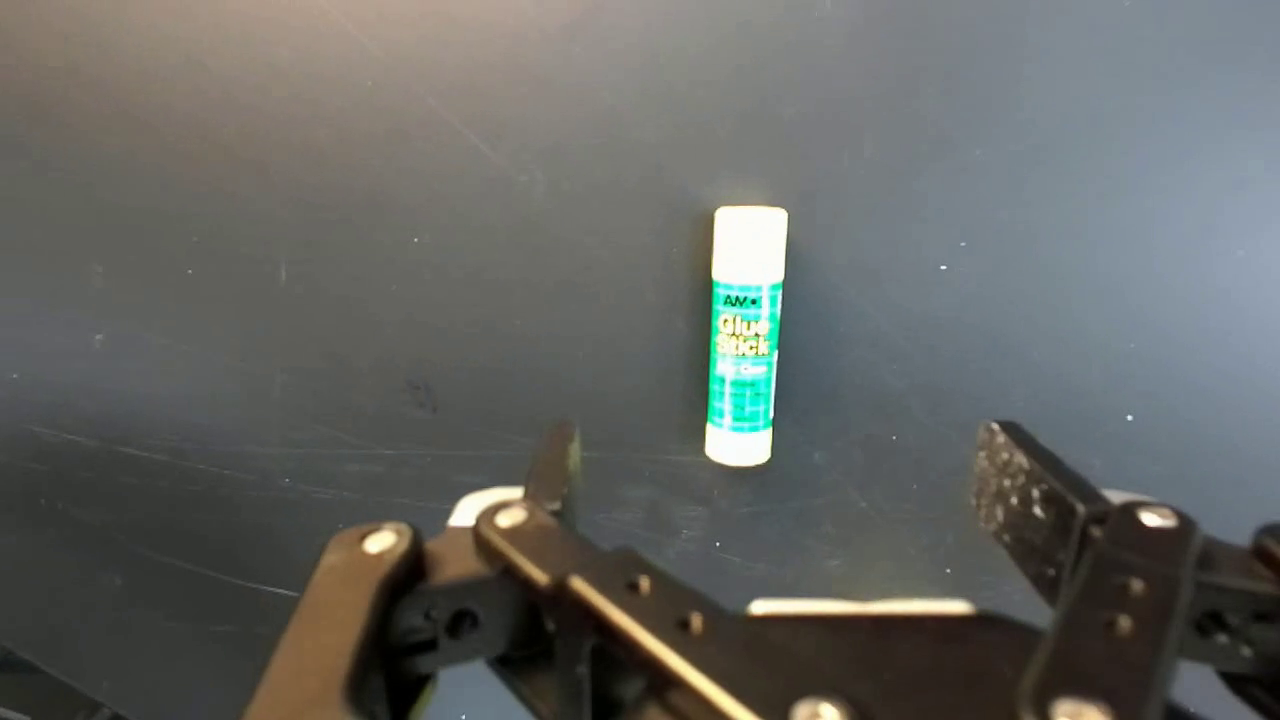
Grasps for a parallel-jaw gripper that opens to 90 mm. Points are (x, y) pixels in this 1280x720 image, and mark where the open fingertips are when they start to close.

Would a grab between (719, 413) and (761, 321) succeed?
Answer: No

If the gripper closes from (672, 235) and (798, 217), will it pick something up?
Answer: No

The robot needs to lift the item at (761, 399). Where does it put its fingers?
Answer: [[687, 331], [796, 333]]

